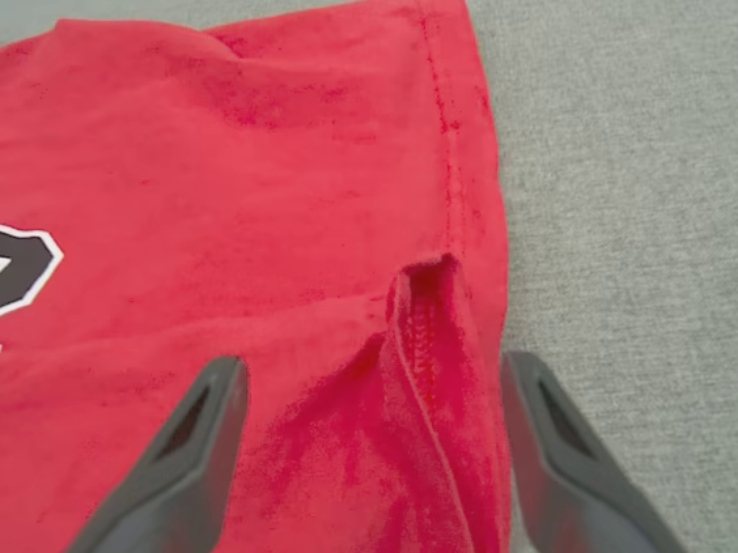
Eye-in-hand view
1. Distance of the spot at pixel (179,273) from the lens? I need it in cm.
approx. 19.0 cm
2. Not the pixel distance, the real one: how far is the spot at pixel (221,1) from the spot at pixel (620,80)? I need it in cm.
approx. 20.7 cm
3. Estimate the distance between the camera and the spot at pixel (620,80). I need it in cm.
approx. 23.0 cm
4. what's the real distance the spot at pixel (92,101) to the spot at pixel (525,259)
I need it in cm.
approx. 17.9 cm
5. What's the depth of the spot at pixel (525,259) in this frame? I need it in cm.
approx. 18.3 cm
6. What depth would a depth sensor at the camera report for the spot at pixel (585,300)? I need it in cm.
approx. 17.1 cm
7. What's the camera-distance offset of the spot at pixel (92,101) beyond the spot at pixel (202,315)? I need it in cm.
approx. 7.6 cm
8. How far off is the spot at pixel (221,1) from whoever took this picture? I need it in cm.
approx. 33.8 cm
